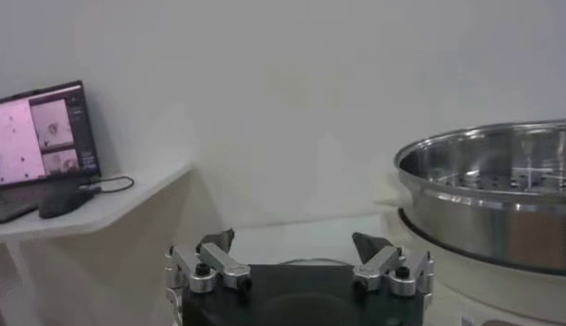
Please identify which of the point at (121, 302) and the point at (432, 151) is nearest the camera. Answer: The point at (432, 151)
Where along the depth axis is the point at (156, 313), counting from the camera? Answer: 91.2 centimeters
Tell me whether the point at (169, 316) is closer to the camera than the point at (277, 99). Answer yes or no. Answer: No
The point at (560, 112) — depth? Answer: 64.9 centimeters
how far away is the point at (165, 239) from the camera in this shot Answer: 86.0 centimeters
